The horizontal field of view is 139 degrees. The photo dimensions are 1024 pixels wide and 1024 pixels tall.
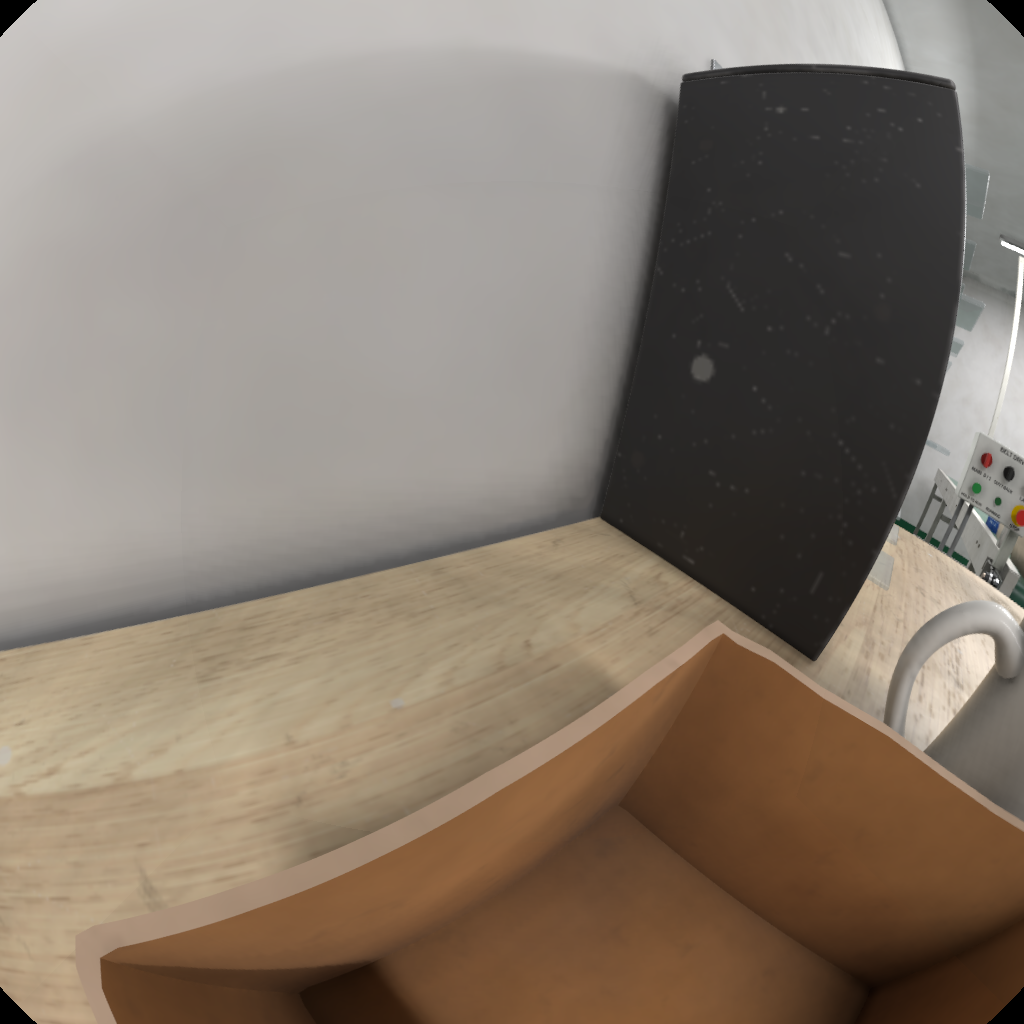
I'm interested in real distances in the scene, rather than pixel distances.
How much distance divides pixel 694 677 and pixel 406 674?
9.9 centimetres

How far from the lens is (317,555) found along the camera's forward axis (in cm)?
17.7

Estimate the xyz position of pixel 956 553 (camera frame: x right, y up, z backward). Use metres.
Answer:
(4.662, -0.435, -2.623)

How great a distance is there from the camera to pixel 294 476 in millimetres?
155

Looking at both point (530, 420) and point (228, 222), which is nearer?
point (228, 222)

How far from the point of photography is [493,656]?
0.499ft

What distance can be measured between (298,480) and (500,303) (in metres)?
0.117

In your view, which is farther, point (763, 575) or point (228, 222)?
point (763, 575)

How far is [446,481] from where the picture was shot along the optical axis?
0.667 ft

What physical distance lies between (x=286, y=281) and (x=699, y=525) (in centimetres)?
22.1

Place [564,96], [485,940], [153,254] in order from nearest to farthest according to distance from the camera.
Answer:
1. [485,940]
2. [153,254]
3. [564,96]

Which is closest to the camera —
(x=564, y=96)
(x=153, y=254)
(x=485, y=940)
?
(x=485, y=940)

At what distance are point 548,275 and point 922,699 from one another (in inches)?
11.85

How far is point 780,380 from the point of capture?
160 mm

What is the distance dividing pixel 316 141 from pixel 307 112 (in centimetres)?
1.3

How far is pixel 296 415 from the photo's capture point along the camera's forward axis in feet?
0.476

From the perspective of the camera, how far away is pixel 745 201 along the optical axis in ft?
0.476

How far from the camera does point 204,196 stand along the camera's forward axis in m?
0.085

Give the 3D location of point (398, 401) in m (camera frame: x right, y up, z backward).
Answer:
(-0.048, 0.047, -0.169)

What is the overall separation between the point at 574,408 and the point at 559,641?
13.1cm

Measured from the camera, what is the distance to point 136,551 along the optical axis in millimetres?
121

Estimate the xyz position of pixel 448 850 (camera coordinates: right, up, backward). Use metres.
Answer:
(-0.008, -0.043, -0.041)

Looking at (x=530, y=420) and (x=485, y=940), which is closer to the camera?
(x=485, y=940)
